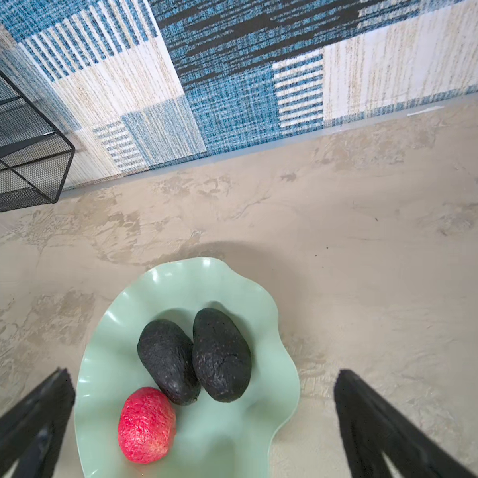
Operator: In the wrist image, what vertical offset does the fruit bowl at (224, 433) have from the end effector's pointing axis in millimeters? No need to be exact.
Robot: 202 down
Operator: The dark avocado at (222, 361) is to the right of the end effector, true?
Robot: Yep
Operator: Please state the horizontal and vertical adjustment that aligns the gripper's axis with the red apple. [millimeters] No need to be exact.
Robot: 50 to the left, 169 down
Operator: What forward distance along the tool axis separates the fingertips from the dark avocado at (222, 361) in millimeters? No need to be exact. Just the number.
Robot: 113
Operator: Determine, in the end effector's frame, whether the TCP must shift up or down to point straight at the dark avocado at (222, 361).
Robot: down
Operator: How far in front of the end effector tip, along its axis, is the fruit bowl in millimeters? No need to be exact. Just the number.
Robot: 96
